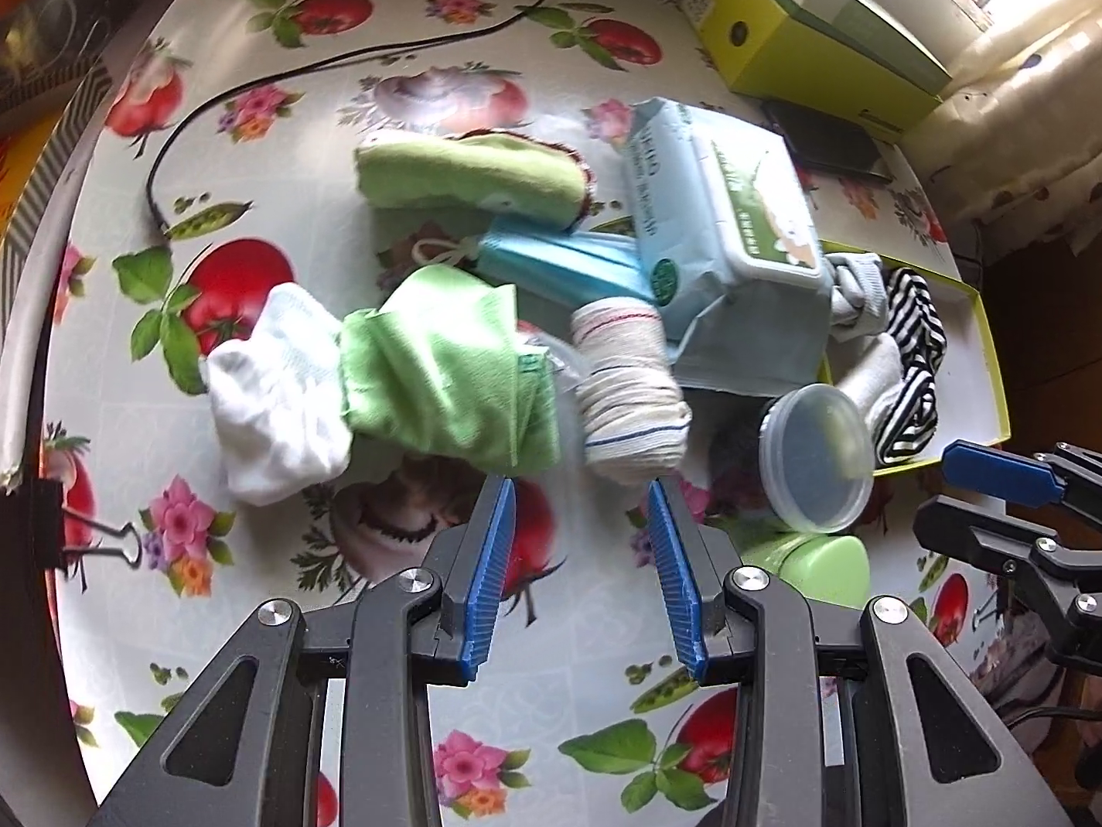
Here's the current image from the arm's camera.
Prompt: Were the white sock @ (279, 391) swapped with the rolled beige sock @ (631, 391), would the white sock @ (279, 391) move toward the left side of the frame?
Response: no

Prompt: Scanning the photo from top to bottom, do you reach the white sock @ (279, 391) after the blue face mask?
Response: yes

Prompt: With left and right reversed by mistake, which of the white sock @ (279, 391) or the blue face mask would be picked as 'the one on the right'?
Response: the white sock

